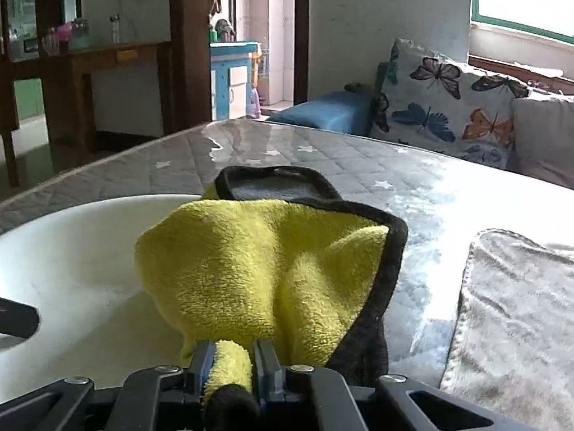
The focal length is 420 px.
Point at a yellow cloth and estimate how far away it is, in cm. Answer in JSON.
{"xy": [242, 272], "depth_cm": 17.2}
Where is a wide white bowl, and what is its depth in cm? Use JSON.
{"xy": [67, 262], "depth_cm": 26.0}
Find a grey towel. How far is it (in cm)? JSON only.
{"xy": [569, 346], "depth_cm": 20.0}
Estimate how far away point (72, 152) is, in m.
2.85
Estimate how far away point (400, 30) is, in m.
1.59
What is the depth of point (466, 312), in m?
0.23
